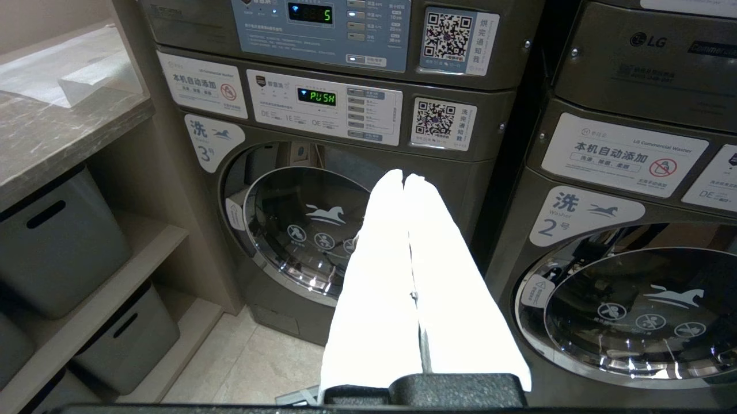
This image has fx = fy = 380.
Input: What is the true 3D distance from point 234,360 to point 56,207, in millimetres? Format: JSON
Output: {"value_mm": 722}
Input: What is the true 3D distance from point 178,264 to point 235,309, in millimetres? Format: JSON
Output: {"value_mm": 250}
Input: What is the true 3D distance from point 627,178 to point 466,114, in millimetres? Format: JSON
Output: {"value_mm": 267}
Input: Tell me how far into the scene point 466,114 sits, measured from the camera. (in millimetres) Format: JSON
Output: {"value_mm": 603}
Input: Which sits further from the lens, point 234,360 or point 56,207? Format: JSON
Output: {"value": "point 234,360"}
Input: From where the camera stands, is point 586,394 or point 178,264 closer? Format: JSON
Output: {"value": "point 586,394"}
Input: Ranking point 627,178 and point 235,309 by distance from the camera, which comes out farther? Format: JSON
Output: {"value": "point 235,309"}
